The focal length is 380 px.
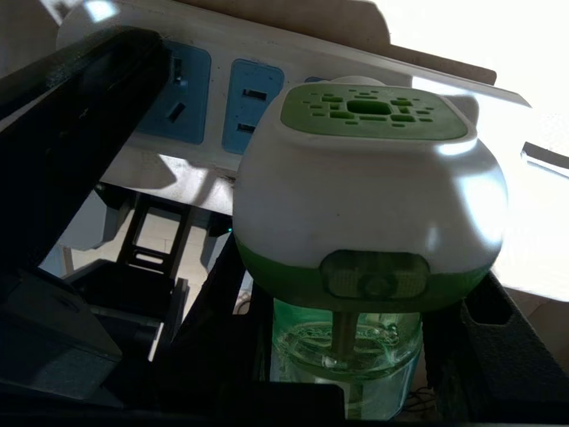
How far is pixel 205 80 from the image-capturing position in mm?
180

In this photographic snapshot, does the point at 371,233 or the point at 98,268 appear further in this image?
the point at 98,268

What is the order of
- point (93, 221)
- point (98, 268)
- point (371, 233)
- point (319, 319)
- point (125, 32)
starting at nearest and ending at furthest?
point (371, 233) → point (319, 319) → point (125, 32) → point (98, 268) → point (93, 221)

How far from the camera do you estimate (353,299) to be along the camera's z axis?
7.2cm

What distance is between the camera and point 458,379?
0.078 metres

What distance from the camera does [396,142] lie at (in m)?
0.070

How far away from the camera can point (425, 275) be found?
0.067m

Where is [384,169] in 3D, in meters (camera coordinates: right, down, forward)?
(0.018, -0.008, 0.068)

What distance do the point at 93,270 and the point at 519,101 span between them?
0.700 m

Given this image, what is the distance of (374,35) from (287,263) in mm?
143

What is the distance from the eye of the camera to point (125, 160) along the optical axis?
0.210 m

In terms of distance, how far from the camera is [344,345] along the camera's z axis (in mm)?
92

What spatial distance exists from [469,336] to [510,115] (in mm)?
138

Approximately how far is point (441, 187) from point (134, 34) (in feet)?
0.472

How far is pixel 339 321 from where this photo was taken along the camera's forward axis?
87 millimetres

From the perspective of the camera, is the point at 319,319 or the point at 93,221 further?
the point at 93,221

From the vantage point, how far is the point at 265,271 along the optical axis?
0.075 metres

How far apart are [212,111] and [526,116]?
148mm

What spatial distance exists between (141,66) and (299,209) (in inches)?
4.71

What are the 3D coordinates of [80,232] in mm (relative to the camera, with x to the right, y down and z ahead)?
(-498, 46, 977)

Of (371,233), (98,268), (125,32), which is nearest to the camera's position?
(371,233)

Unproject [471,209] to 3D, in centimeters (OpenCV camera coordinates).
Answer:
(3.4, -0.1, 6.8)

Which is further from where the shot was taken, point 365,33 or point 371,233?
point 365,33
